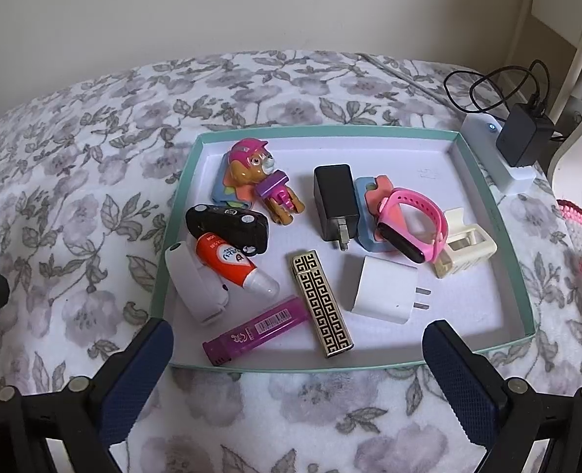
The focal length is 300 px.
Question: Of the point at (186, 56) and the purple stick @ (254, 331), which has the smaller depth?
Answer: The purple stick @ (254, 331)

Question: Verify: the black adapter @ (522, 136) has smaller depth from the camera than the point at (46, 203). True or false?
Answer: True

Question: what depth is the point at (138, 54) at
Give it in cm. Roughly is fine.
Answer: 50 cm

